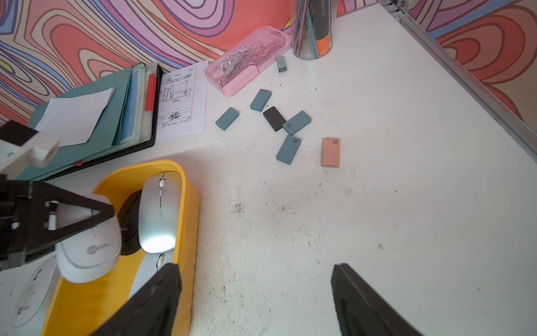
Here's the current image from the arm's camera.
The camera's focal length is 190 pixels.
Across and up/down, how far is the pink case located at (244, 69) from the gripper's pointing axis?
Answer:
38mm left, 83mm up
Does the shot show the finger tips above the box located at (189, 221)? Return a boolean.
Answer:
false
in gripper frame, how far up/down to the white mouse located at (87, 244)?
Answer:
96mm down
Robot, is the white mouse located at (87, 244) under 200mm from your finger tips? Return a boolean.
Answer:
false
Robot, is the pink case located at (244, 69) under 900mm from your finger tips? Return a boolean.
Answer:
true
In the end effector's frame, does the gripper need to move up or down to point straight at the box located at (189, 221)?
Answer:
down
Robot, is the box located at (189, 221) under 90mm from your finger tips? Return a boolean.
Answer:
false
